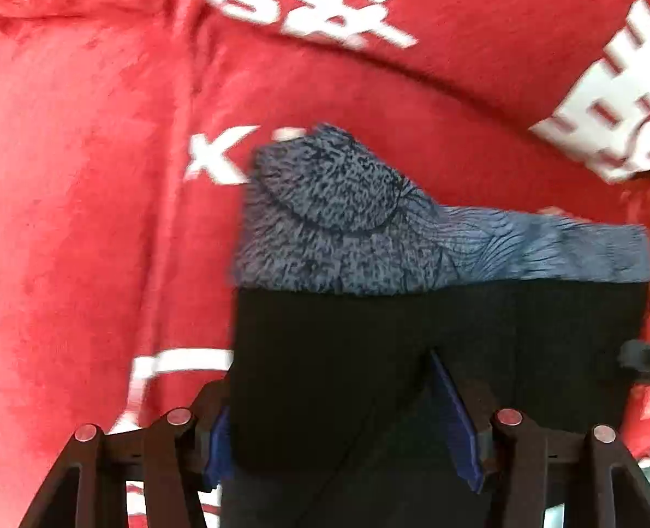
<question>Where along the depth axis is the red blanket at 71,219, counting from the camera (cm)? A rough figure will do.</question>
<answer>18 centimeters</answer>
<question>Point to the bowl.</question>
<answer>Bowl not visible</answer>
<question>Locate the pants and estimate the distance from the camera (cm).</question>
<answer>398,328, 12 centimeters</answer>
